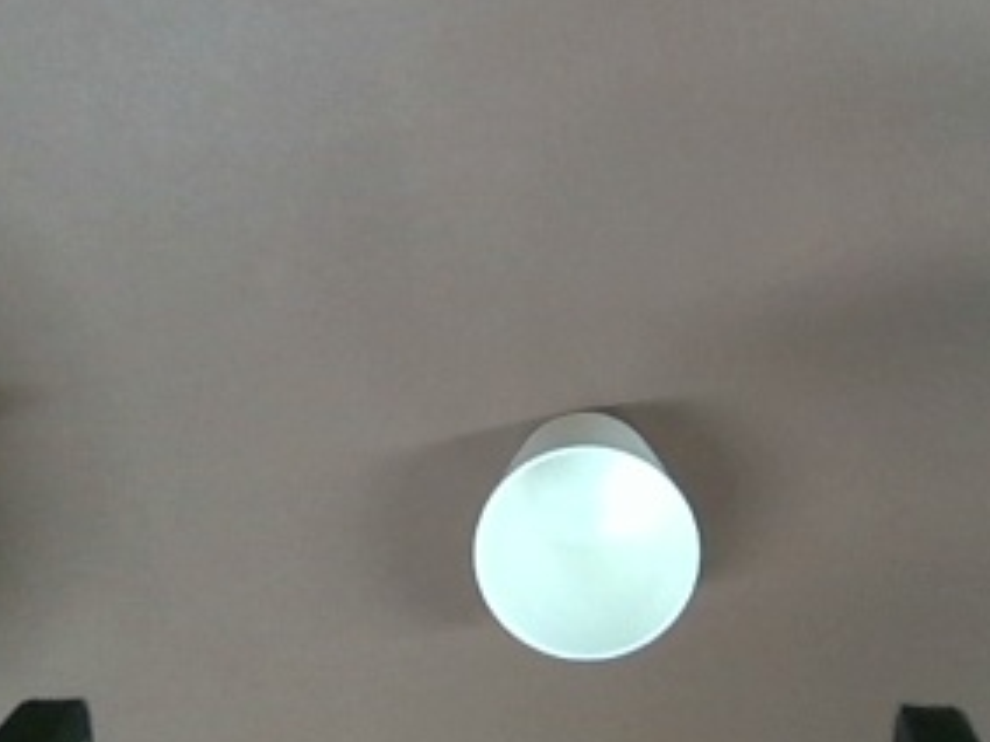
the white cup span across (millimeters) = 77
the white cup observed depth (millimeters) = 459
